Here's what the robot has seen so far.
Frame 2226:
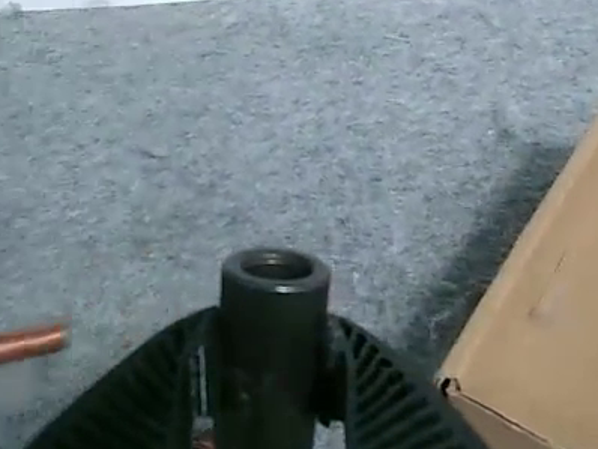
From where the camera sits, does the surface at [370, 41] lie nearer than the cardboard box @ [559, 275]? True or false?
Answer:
False
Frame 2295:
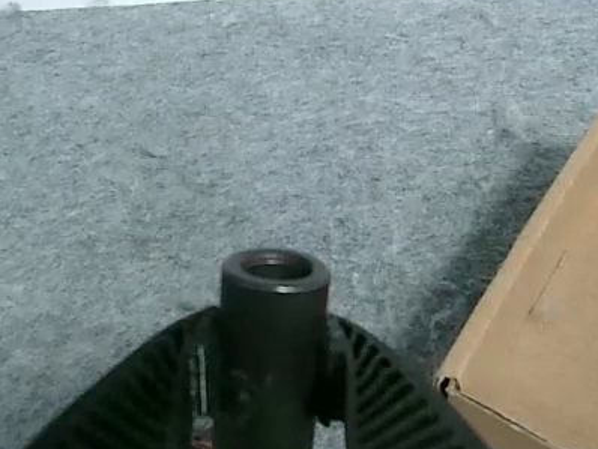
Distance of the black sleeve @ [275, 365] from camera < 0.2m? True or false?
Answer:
True
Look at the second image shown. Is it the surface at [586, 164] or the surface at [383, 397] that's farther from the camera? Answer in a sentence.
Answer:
It would be the surface at [586, 164].
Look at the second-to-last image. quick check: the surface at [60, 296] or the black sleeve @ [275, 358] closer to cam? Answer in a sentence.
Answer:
The black sleeve @ [275, 358] is closer to the camera.
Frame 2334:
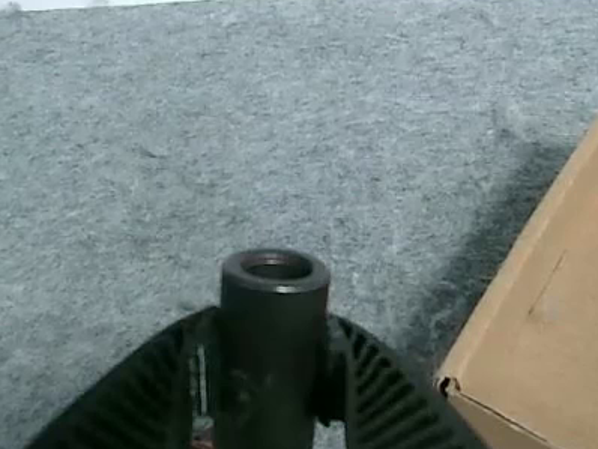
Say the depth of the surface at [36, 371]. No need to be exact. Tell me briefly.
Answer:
Looks like 0.25m.
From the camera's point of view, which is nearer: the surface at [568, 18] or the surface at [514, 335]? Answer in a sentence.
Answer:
It looks like the surface at [514, 335] is nearer.
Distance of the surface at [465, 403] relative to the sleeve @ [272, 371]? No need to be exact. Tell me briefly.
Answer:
Roughly 0.08m in a straight line.
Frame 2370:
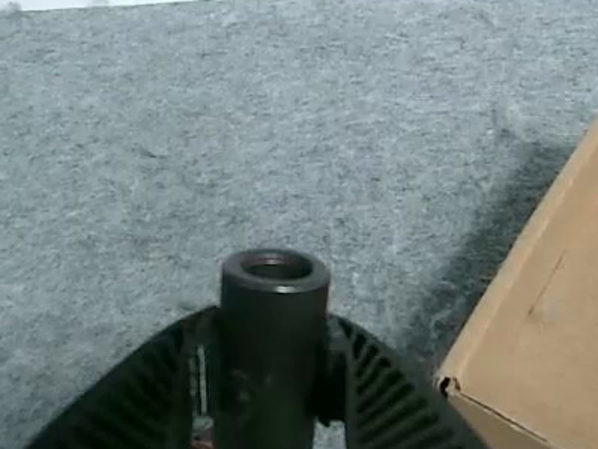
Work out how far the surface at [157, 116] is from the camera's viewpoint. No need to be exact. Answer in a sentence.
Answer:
I'd say 0.36m.
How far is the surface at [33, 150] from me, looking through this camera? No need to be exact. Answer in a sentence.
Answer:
I'd estimate 0.34m.
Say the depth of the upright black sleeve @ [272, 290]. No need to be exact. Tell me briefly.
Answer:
Somewhere near 0.11m.
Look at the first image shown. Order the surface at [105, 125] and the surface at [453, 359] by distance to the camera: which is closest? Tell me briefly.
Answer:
Looks like the surface at [453, 359].
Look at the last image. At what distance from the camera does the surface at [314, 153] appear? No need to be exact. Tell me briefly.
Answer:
0.32m or so.
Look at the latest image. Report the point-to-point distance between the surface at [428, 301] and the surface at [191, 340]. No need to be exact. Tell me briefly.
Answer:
approx 0.15m
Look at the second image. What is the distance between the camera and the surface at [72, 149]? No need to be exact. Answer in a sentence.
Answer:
That's 0.34m.
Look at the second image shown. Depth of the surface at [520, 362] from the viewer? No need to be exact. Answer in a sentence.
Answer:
It's roughly 0.22m from the lens.
